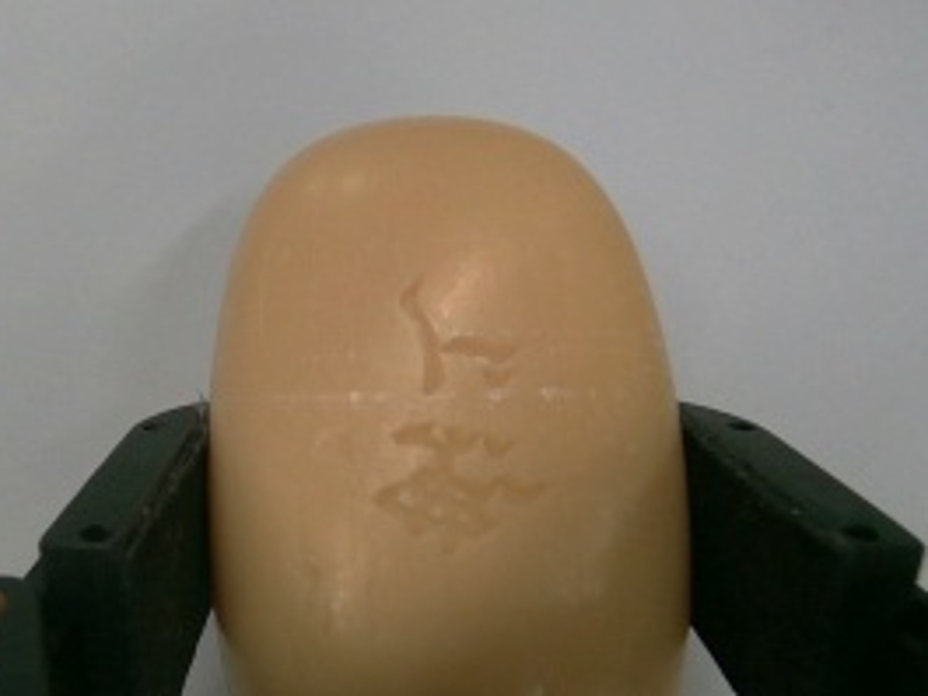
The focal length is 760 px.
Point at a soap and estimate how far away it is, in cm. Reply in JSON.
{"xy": [446, 484], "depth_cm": 7.6}
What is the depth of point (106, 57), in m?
0.150
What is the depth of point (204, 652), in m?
0.099
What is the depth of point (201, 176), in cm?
14.1
